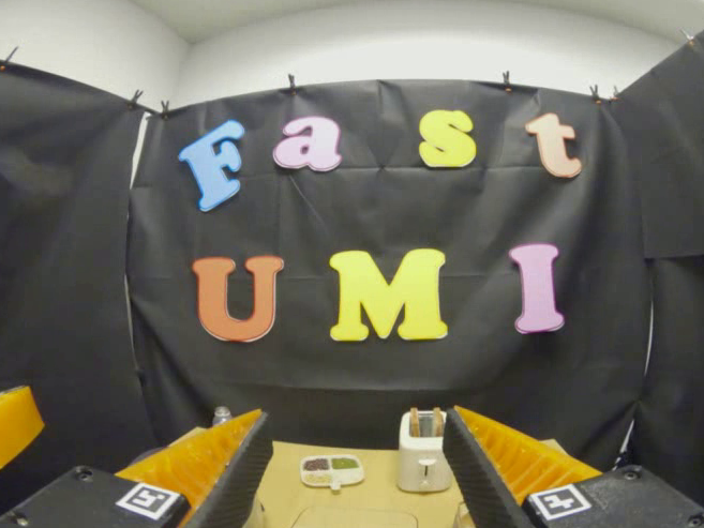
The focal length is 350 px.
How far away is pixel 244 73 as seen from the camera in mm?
1419

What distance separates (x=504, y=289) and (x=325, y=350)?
0.611 metres

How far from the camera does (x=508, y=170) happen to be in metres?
1.077

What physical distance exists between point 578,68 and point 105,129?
2084 mm

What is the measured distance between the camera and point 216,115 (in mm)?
1219

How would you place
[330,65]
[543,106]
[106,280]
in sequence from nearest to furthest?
[106,280] < [543,106] < [330,65]

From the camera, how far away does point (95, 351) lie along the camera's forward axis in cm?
87.0

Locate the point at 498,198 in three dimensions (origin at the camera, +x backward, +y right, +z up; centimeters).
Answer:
(-106.7, 49.2, 25.4)

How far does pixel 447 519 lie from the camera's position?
1.629ft

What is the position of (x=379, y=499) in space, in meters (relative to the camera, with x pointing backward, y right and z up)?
(-0.605, 0.062, -0.602)

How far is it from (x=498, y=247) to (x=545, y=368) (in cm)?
48.0

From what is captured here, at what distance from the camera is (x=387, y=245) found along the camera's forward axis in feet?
3.587

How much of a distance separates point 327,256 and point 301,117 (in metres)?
0.616

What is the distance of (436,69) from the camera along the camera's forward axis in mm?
1232

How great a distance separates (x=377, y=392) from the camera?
1.005 m

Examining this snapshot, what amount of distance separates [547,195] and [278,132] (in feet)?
3.298

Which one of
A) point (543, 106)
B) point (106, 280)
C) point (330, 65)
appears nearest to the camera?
point (106, 280)

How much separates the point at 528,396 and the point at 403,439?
0.532 meters

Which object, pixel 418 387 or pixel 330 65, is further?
pixel 330 65

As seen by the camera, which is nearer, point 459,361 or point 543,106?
point 459,361

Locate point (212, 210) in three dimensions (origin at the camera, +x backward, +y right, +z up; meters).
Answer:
(-1.154, -0.500, 0.223)

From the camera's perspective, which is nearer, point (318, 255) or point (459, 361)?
point (459, 361)

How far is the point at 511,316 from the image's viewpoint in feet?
3.257
